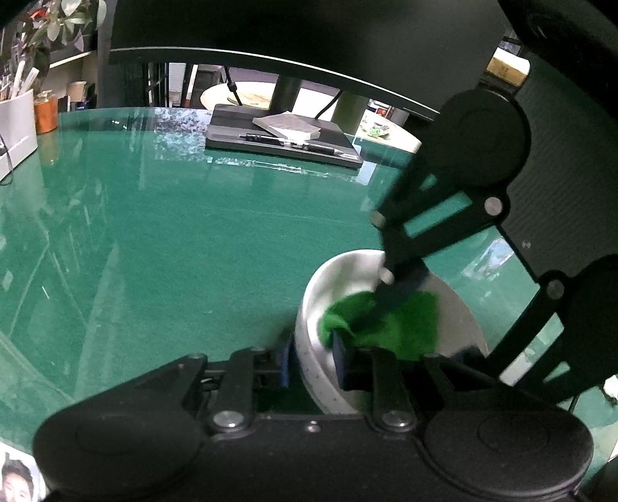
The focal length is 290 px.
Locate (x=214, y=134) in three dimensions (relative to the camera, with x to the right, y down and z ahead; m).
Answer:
(-0.126, -0.171, 0.324)

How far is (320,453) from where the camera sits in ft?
0.163

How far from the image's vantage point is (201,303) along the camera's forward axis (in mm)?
173

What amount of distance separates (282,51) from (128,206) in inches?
9.95

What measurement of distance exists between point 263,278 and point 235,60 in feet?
0.900

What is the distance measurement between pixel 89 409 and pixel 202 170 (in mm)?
278

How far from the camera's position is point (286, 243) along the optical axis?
23.7cm

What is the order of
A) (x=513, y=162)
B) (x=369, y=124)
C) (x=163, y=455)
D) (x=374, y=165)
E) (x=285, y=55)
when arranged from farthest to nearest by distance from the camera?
(x=369, y=124)
(x=374, y=165)
(x=285, y=55)
(x=513, y=162)
(x=163, y=455)

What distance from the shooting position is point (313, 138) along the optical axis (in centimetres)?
39.2

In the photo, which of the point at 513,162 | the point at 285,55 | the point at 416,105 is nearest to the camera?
the point at 513,162

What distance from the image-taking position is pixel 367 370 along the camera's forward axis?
95mm

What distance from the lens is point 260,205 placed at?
265 mm

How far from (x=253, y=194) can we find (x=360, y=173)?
18.0cm

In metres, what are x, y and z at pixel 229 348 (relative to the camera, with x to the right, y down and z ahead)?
(-0.049, 0.047, 0.158)

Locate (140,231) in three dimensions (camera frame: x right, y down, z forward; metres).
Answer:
(-0.137, -0.028, 0.196)

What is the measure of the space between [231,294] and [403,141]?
81.6 centimetres

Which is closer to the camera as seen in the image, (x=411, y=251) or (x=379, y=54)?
(x=411, y=251)

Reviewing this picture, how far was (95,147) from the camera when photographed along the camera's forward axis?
0.261m

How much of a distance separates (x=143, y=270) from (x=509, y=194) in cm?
20.9

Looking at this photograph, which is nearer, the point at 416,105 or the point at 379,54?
the point at 379,54

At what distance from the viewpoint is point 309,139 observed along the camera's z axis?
15.20 inches

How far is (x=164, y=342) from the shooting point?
14.6 cm

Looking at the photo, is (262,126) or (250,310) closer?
(250,310)
